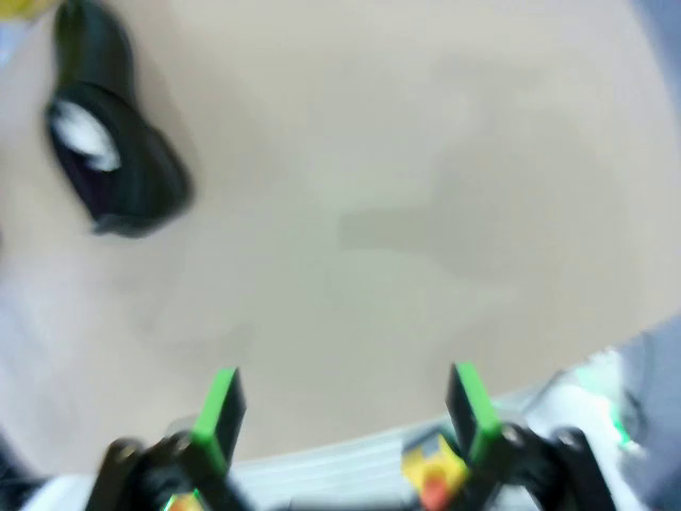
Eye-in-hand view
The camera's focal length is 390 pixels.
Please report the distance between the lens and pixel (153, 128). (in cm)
It's roughly 28.2 cm from the lens.
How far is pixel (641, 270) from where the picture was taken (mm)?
It's roughly 274 mm from the lens.
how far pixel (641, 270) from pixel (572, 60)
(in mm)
roughly 192 mm
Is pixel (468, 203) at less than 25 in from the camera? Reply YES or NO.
YES
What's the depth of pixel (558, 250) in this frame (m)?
About 0.282 m from the camera.
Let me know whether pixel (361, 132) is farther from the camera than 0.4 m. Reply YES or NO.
NO
